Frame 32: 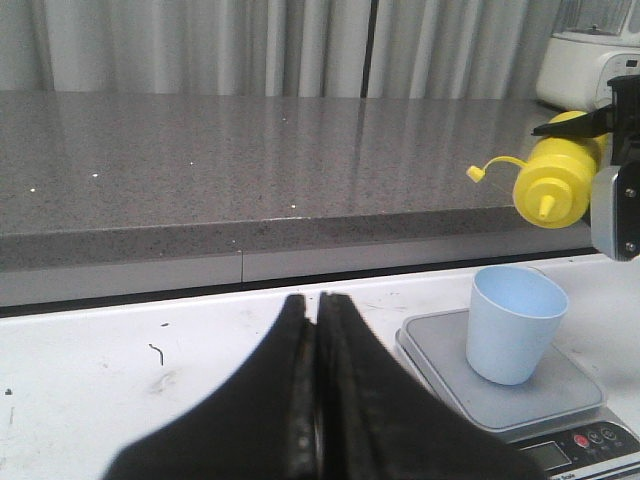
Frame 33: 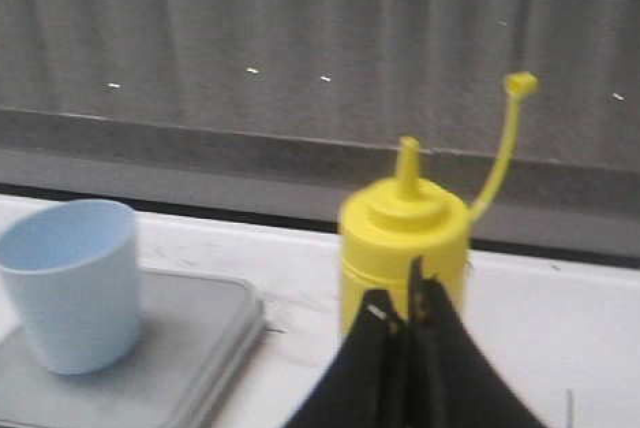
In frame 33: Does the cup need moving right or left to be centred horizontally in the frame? right
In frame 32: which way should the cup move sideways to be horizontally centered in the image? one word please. left
